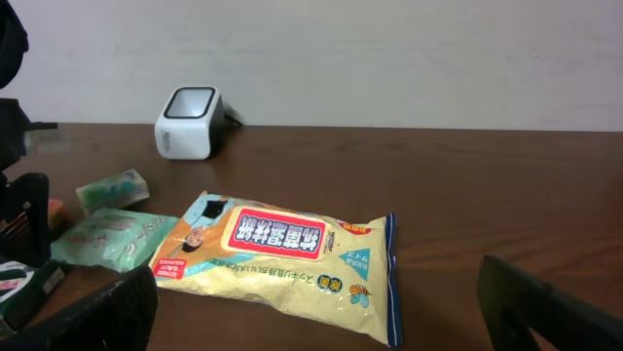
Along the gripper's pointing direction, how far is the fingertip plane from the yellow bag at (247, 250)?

14.9 centimetres

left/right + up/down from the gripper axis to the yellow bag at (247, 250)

5.4 centimetres left, then 10.2 centimetres down

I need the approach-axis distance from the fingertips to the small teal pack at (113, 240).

17.8 centimetres

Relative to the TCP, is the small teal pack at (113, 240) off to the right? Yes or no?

No

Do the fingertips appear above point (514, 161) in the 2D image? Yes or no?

No

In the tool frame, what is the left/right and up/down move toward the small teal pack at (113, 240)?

19.1 centimetres left, then 11.4 centimetres down

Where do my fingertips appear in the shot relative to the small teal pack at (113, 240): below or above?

Below

